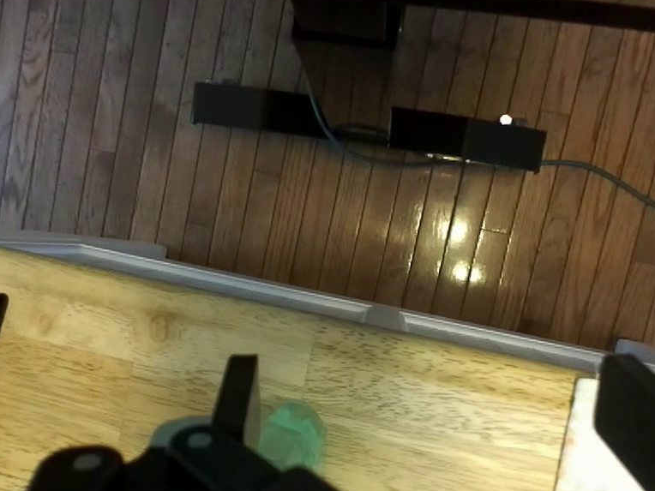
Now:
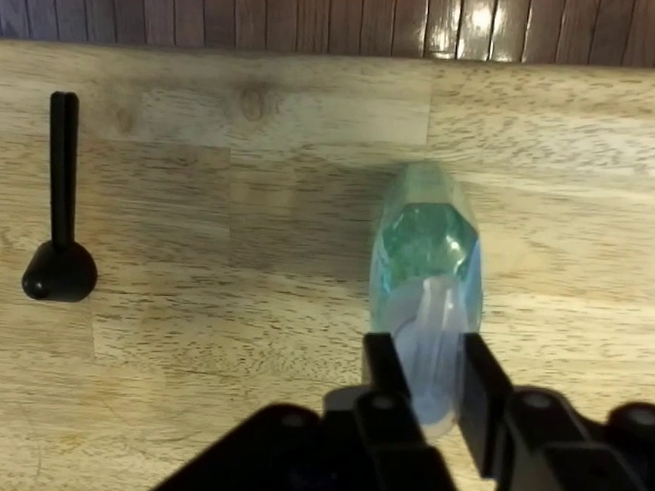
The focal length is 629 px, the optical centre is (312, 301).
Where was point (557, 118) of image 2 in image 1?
[417, 383]
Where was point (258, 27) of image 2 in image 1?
[236, 218]
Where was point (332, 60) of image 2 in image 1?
[233, 303]
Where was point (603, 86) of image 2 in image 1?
[457, 363]
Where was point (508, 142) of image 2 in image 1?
[374, 396]
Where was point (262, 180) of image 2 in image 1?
[157, 393]
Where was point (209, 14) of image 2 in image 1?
[195, 200]
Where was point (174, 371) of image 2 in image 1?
out of view
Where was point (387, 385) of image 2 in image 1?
on the gripper
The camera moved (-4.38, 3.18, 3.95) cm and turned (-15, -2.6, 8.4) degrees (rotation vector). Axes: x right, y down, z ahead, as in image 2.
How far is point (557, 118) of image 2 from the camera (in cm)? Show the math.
In image 1: (417, 383)
Lens distortion: small
Without the rotation = (417, 383) rotated by (15, 2.6, -8.4) degrees = (446, 199)
Shift in x = 446 - 557 = -111 px
Pixels from centre = 446 - 312 = 134 px
Depth = (focal length · move right - pixels from centre · move ahead) / shift = (629 · (-4.38) - 134 · 3.95) / (-111) = (-2755.02 - 529.3) / (-111) = -3284.32 / (-111) = 29.6 cm
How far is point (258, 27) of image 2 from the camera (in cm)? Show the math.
In image 1: (236, 218)
Lens distortion: small
Without the rotation = (236, 218) rotated by (15, 2.6, -8.4) degrees = (236, 53)
Shift in y = 53 - 27 = 26 px
Pixels from centre = 53 - 301 = -248 px
Depth = (focal length · move down - pixels from centre · move ahead) / shift = (629 · 3.18 - (-248) · 3.95) / 26 = (2000.22 - (-979.6)) / 26 = 2979.82 / 26 = 114.6 cm
